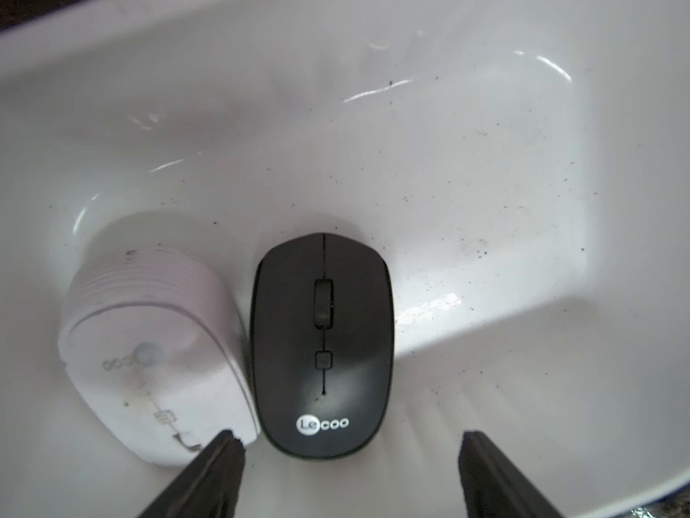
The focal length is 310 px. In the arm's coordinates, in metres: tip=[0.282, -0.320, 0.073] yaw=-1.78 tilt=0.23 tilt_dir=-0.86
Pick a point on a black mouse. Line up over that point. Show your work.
Black mouse: pixel (322, 322)
Going straight down, the gripper lands at: (342, 392)
Gap right in the image ≈ -0.006 m
Gap up in the image ≈ 0.025 m
Image right, in the arm's axes = (cos(yaw), sin(yaw)) = (cos(-1.78), sin(-1.78)) = (-0.208, -0.978)
Image up, in the arm's axes = (-sin(yaw), cos(yaw)) = (0.978, -0.208)
Move = gap right × image right + gap up × image up = -0.006 × (-0.208, -0.978) + 0.025 × (0.978, -0.208) = (0.026, 0.001) m
Target = tip + move = (0.282, -0.320) + (0.026, 0.001) = (0.308, -0.319) m
Distance to move = √(0.026² + 0.001²) = 0.026 m
Lined up before the move (within 0.02 m)? 0.026 ≥ 0.02, so no
